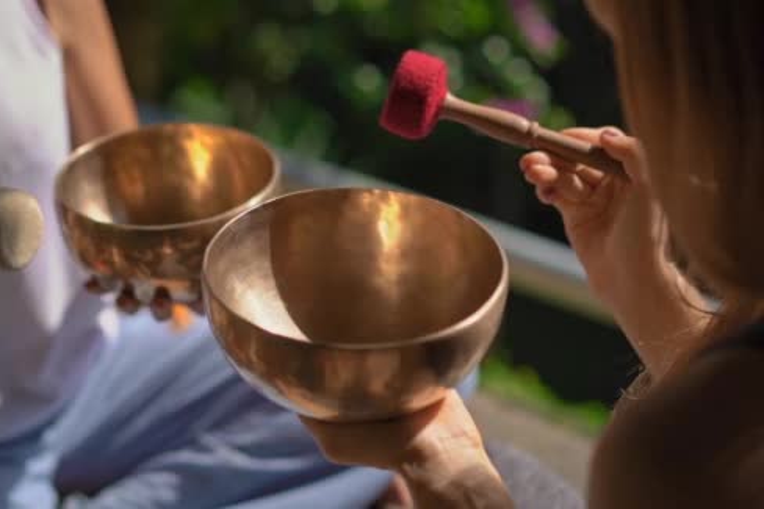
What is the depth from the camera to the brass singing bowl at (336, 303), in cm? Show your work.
Edges: (201, 287), (508, 287)
Physical size across the line of sight ≈ 20.1 cm
Size in the image = 508 - 201 = 307 px
Focal length ≈ 2320 px
Distance from the camera = focal length × physical size / size in the image = 2320 × 20.1 / 307 = 151.9 cm
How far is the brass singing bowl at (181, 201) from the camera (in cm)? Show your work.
Edges: (56, 181), (279, 181)
Physical size across the line of sight ≈ 16.0 cm
Size in the image = 279 - 56 = 223 px
Distance from the camera = focal length × physical size / size in the image = 2320 × 16.0 / 223 = 166.5 cm
